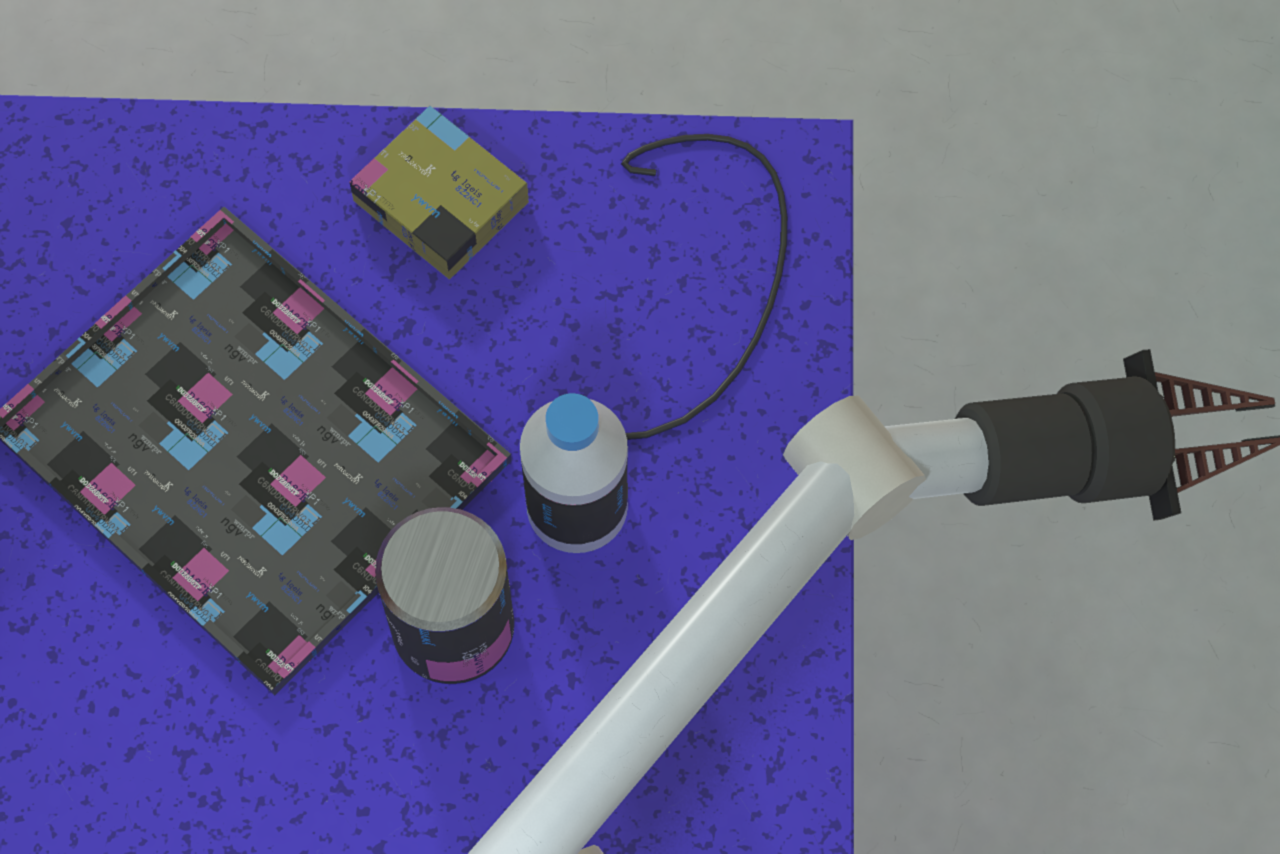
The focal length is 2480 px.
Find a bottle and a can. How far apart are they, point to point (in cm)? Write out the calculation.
Bottle: pixel (575, 473), depth ~ 141.7 cm
Can: pixel (446, 595), depth ~ 138.7 cm
Offset across the image ~ 9.8 cm
Depth offset = 141.7 - 138.7 = 3.0 cm
Total distance = sqrt(offset across the image**2 + depth offset**2) = sqrt(9.8**2 + 3.0**2) = 10.2 cm
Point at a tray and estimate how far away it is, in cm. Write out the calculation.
Location: (246, 445)
Opposite edges: (135, 564), (359, 323)
Size in the image = sqrt((359 - 135)**2 + (564 - 323)**2) = 329 px
True size ~ 20.5 cm
Distance from the camera = focal length * true size / size in the image = 2480 * 20.5 / 329 = 154.5 cm
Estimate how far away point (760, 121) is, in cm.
163.1
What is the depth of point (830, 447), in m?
1.31
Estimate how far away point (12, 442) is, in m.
1.53
